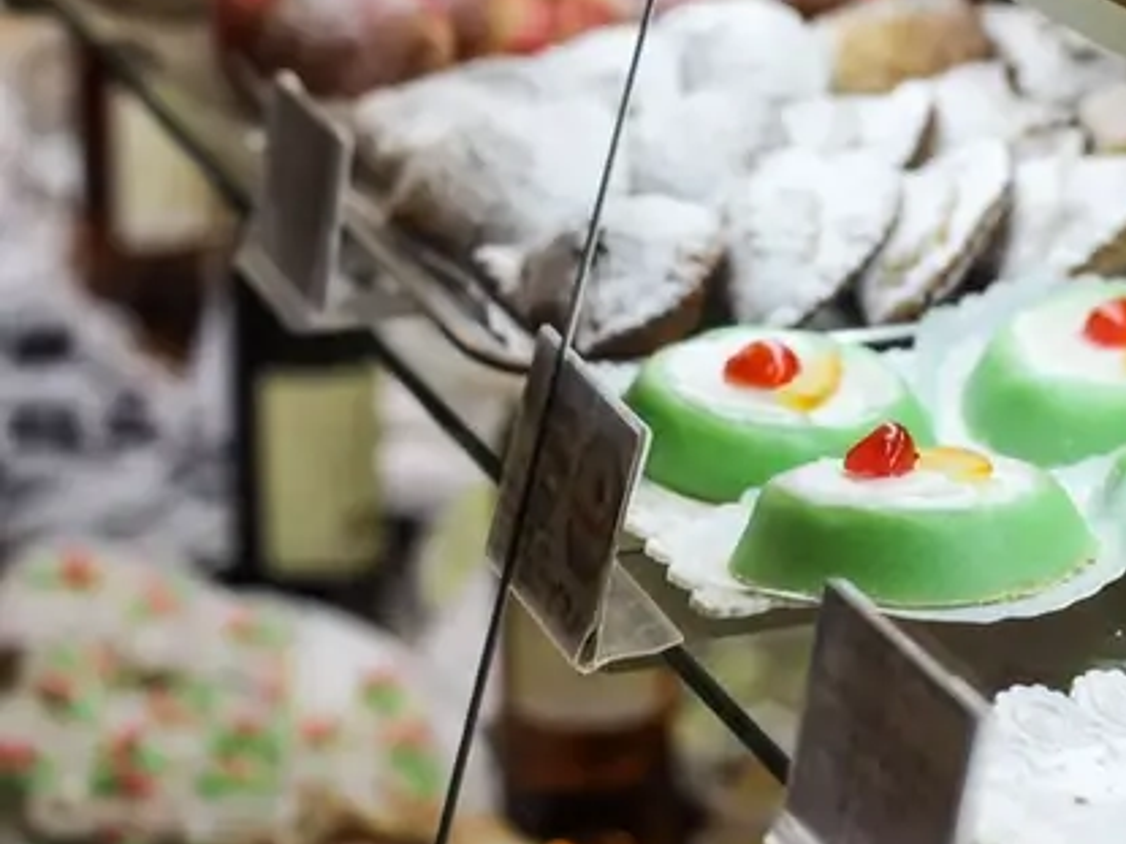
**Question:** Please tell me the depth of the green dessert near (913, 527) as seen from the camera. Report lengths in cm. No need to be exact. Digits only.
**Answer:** 94

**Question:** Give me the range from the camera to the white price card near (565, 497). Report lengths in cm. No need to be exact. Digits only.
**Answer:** 92

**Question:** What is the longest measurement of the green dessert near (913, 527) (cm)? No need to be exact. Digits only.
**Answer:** 8

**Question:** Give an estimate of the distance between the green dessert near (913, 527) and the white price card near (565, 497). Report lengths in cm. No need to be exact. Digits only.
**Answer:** 8

